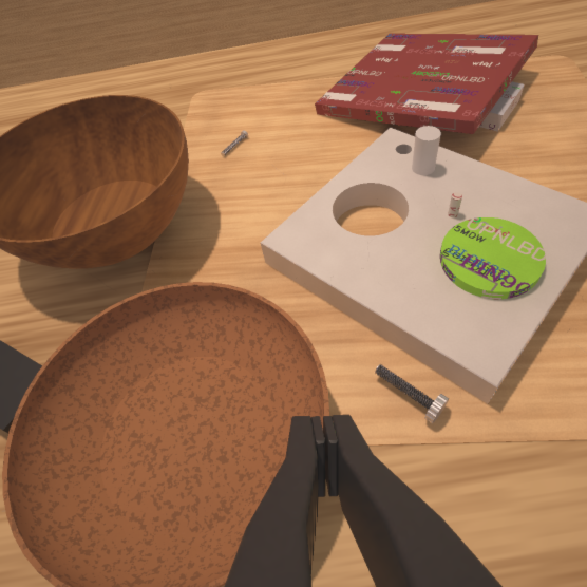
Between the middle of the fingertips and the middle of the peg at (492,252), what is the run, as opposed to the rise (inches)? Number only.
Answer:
6.0
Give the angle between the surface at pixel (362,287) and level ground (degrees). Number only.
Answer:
0
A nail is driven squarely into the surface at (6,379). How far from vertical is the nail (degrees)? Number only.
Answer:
0
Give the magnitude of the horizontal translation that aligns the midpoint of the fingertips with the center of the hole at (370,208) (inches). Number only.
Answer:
6.7
